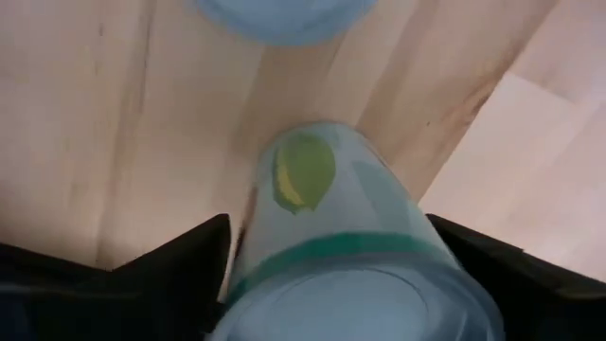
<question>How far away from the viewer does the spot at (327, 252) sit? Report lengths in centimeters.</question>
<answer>6.3 centimeters.</answer>
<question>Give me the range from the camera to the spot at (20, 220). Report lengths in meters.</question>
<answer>0.145 meters.</answer>
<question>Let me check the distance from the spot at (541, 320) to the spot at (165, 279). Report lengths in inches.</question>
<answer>3.0 inches.</answer>
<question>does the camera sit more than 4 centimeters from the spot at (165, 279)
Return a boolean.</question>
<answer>True</answer>
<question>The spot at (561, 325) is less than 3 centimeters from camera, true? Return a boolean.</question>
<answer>False</answer>
